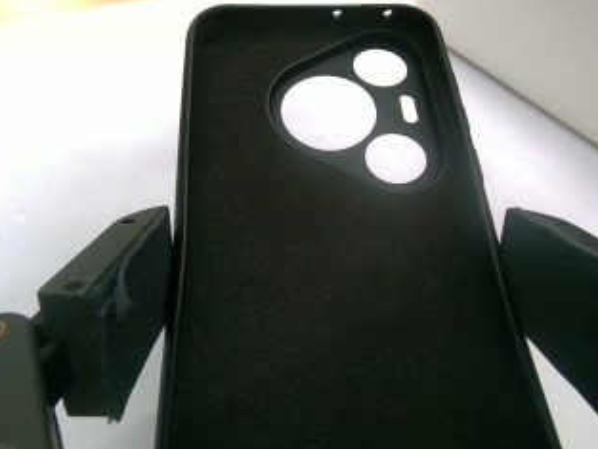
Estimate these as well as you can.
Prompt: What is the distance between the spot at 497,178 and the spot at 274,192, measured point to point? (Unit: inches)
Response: 7.8 inches.

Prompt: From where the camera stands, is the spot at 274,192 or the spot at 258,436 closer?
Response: The spot at 258,436.

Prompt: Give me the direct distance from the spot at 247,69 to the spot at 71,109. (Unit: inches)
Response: 5.9 inches.

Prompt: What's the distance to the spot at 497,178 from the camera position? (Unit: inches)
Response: 9.9 inches.

